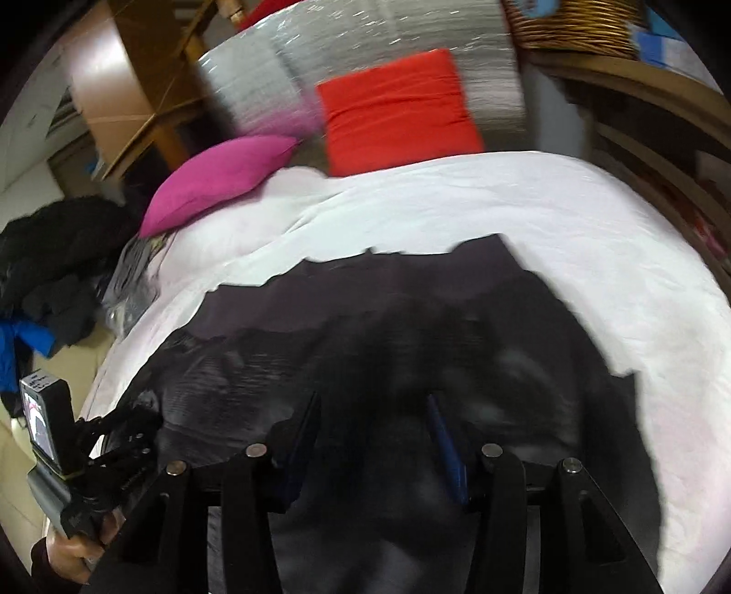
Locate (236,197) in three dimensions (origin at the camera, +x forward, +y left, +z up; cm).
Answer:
(51.4, 28.5, 26.7)

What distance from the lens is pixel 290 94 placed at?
665mm

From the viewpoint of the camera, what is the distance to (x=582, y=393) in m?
0.121

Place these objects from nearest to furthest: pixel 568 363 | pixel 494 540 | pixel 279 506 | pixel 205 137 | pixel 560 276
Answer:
1. pixel 494 540
2. pixel 279 506
3. pixel 568 363
4. pixel 560 276
5. pixel 205 137

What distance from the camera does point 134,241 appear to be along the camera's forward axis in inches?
21.60

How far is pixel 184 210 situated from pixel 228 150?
17.8 centimetres

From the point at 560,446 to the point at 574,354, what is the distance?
61 millimetres

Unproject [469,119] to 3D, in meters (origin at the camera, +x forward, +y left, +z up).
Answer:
(0.535, -0.251, 0.503)

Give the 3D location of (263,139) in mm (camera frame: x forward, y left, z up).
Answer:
(581, 273, 473)

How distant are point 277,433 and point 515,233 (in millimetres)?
300

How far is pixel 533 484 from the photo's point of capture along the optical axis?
0.063 meters

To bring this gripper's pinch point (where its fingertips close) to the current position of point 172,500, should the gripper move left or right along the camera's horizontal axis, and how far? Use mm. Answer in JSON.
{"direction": "left", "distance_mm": 53}

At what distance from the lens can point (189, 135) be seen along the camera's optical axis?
2.179ft

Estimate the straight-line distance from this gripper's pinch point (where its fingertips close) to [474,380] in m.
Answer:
0.060

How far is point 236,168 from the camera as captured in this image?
46.8cm

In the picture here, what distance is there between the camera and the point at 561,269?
219mm

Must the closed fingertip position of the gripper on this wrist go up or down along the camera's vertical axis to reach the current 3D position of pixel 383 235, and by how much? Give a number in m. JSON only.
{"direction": "up", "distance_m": 0.146}

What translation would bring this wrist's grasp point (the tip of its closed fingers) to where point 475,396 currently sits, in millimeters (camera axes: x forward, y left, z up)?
(10, -56, -4)

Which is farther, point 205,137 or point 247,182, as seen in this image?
point 205,137

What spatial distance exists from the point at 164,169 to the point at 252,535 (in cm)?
107.0

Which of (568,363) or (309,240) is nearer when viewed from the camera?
(568,363)

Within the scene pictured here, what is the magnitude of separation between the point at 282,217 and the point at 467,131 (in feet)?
1.558

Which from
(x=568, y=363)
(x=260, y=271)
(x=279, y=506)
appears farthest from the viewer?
(x=260, y=271)

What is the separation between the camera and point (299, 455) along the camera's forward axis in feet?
0.266

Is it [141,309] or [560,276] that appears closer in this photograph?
[560,276]

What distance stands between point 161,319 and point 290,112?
76.1cm

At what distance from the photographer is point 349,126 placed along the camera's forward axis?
0.592 m
